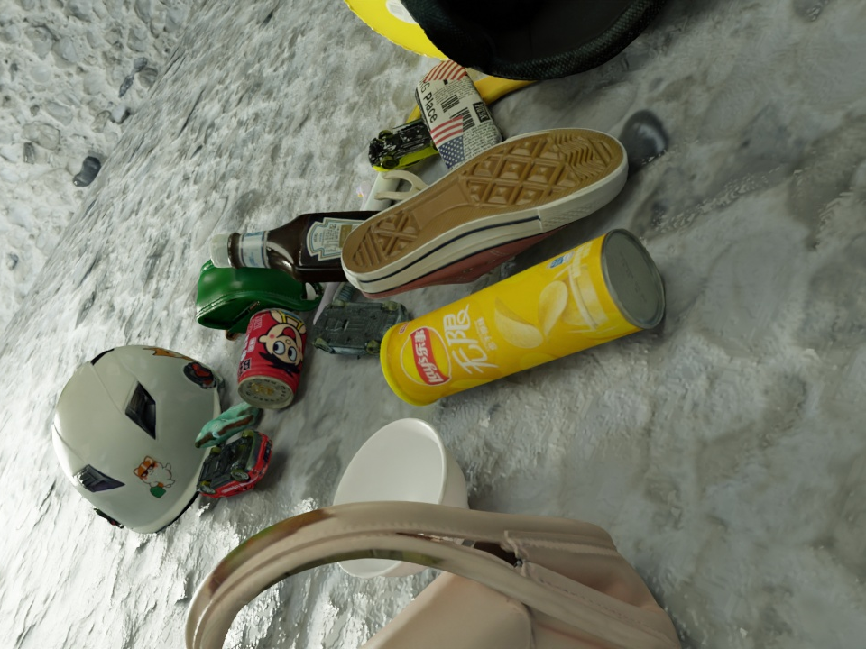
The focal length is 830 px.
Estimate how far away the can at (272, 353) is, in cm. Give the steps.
Edge pixels: (283, 310), (260, 408)
Physical span parallel to the image plane ≈ 10.9 cm
Apparent span = √((283 - 260)² + (408 - 310)²) = 101 px
Distance = focal length × physical span / apparent span = 830 × 10.9 / 101 = 89.6 cm
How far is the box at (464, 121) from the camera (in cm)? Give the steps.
Edge pixels: (430, 70), (477, 155)
Physical span parallel to the image plane ≈ 10.0 cm
Apparent span = √((477 - 430)² + (155 - 70)²) = 97 px
Distance = focal length × physical span / apparent span = 830 × 10.0 / 97 = 85.6 cm
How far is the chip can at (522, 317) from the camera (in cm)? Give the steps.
Edge pixels: (381, 367), (659, 272)
Physical span parallel to the image plane ≈ 21.6 cm
Apparent span = √((659 - 381)² + (367 - 272)²) = 294 px
Distance = focal length × physical span / apparent span = 830 × 21.6 / 294 = 61.0 cm
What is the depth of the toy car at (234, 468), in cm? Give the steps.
Edge pixels: (197, 488), (272, 446)
Physical span parallel to the image plane ≈ 9.0 cm
Apparent span = √((272 - 197)² + (488 - 446)²) = 86 px
Distance = focal length × physical span / apparent span = 830 × 9.0 / 86 = 86.9 cm
